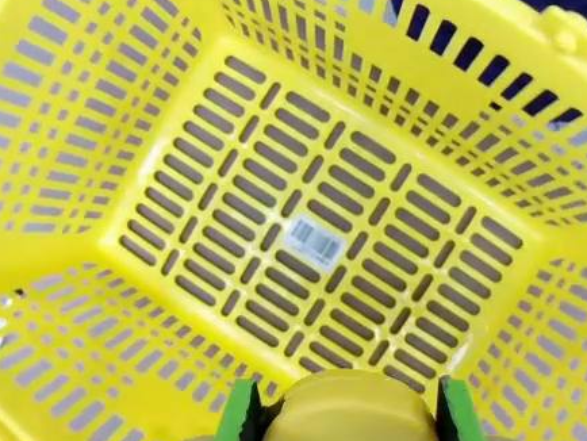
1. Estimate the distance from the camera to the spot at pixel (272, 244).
34.4 cm from the camera.
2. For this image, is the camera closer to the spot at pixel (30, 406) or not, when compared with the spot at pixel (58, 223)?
Yes
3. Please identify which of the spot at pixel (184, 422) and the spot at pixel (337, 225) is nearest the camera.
The closer one is the spot at pixel (184, 422).
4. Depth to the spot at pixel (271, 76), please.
About 33.9 cm from the camera.
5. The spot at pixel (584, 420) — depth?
18.7 cm or so.
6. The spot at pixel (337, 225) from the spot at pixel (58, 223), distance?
They're about 18.9 cm apart.
